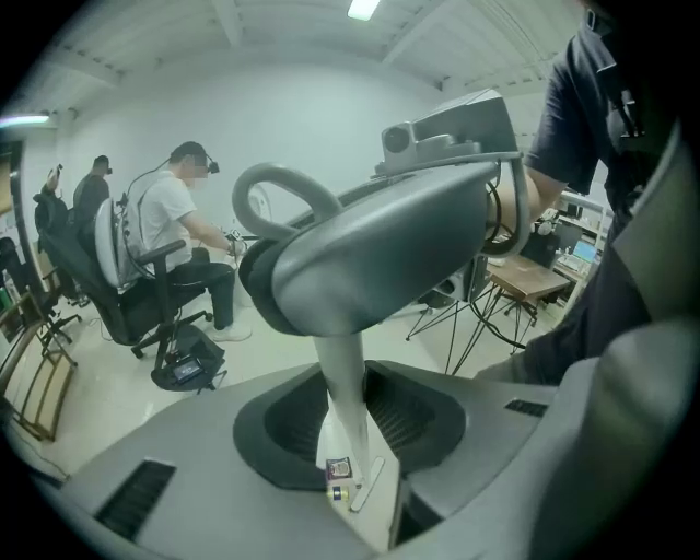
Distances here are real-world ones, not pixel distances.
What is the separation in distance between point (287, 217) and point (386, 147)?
6.050 feet

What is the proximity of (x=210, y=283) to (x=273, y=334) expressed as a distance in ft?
1.809

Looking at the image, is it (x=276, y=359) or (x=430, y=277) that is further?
(x=276, y=359)

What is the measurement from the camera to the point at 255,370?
0.829 metres

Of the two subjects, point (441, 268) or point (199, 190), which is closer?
point (441, 268)

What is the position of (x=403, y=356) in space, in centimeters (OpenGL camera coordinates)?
(40.6, -57.5, -104.2)

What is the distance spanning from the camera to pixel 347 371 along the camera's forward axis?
0.070 meters

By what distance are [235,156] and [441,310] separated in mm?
2634

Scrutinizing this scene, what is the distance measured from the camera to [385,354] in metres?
1.045

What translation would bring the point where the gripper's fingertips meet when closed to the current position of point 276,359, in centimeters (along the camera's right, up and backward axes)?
(-43.7, -48.5, -81.3)

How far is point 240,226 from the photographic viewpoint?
4.388 feet

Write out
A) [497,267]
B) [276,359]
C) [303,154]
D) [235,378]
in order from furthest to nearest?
[303,154] > [276,359] > [235,378] > [497,267]

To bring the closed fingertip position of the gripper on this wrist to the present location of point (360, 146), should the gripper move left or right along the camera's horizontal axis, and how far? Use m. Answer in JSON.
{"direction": "right", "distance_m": 0.168}

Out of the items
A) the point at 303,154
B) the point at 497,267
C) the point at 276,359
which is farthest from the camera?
the point at 303,154

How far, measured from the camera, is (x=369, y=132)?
1521 mm

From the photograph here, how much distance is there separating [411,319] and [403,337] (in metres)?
0.249

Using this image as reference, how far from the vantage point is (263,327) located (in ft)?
3.732

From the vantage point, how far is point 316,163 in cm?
156.2

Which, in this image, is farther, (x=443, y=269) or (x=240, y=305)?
(x=240, y=305)

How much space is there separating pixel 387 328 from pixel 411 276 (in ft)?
4.326

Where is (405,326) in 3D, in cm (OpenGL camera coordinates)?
(50.9, -44.6, -130.5)

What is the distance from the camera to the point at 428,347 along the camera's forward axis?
1.113 metres

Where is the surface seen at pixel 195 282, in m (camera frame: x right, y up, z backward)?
(-0.825, -0.050, -0.726)

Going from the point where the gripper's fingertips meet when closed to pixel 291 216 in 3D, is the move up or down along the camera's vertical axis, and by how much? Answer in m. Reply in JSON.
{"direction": "up", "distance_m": 0.703}

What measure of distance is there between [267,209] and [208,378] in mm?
1364

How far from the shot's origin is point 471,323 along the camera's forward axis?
1382 mm

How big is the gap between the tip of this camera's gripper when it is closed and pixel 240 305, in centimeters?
152.5
